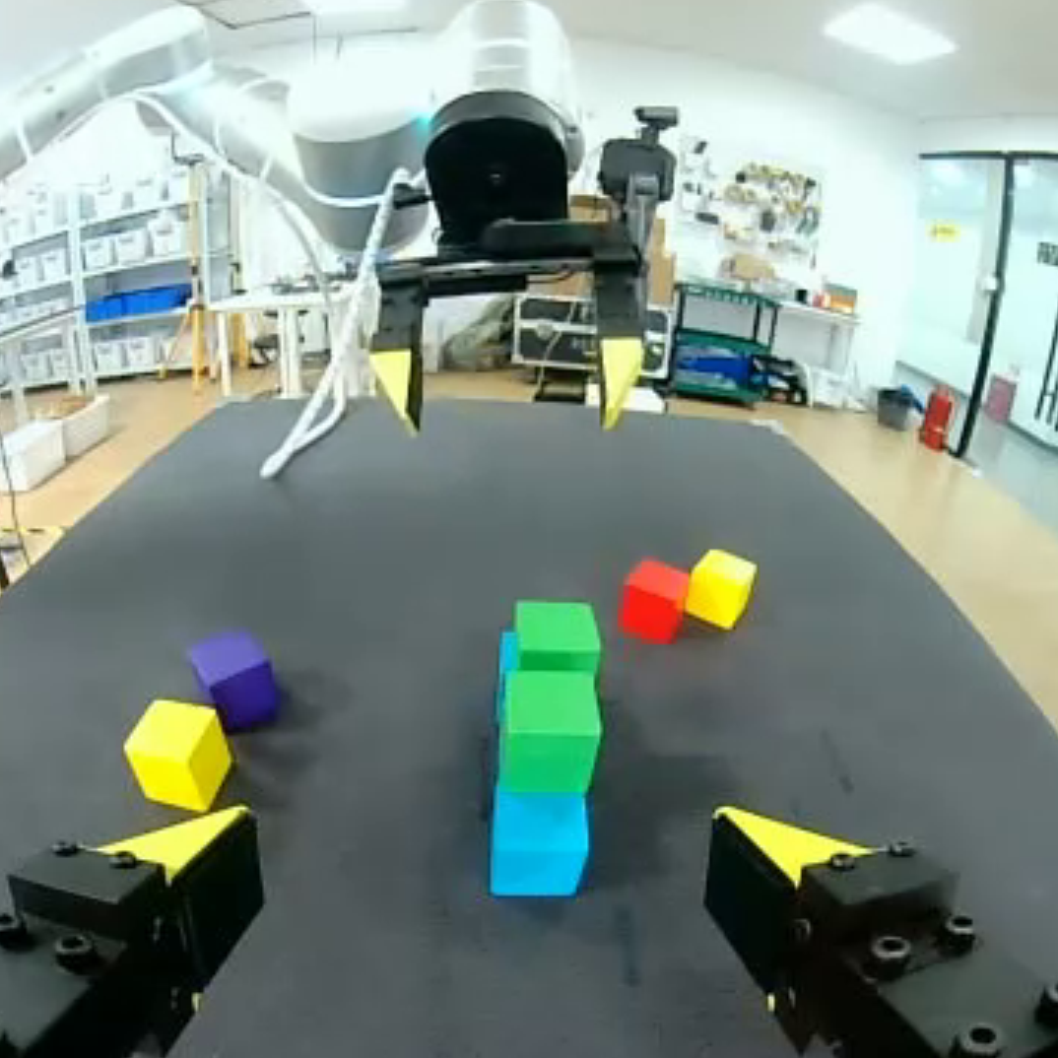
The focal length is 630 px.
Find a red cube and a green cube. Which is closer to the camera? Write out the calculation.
Red cube: pixel (654, 589), depth: about 32.2 cm
Green cube: pixel (551, 716), depth: about 19.2 cm
Compare the depths: 19.2 < 32.2
Answer: green cube
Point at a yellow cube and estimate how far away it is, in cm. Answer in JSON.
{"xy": [175, 746], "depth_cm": 20.3}
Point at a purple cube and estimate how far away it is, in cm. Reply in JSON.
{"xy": [229, 663], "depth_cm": 24.7}
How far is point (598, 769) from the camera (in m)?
0.252
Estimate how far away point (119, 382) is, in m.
3.791
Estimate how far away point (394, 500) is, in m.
0.458
